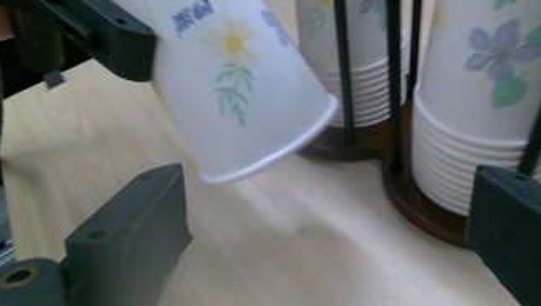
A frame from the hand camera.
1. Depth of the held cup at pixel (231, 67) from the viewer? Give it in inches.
Estimated at 5.3 in.
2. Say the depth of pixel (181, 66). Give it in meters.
Maybe 0.135 m.
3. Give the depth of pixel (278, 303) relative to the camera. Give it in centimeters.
Depth: 18.2 cm.
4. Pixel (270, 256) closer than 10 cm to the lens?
Nope
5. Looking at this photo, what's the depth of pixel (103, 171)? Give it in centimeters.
It's roughly 29.7 cm from the lens.
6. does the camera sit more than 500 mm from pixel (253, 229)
Nope
